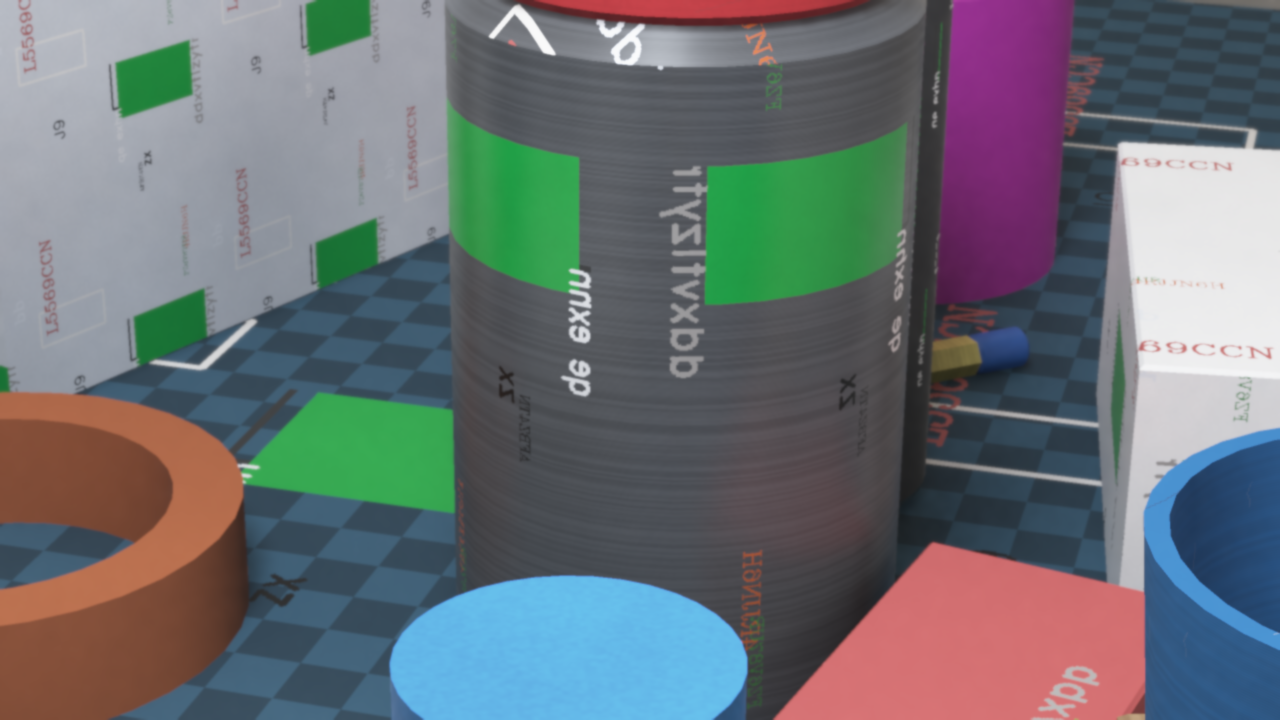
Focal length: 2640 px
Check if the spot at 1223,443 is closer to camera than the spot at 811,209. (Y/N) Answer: Y.
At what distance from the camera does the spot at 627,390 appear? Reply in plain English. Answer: Maybe 43.5 cm.
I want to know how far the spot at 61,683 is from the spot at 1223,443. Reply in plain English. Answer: approx 23.4 cm
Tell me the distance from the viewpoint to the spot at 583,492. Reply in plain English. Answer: It's roughly 44.6 cm from the lens.
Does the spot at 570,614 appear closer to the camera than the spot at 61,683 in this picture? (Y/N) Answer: Y.
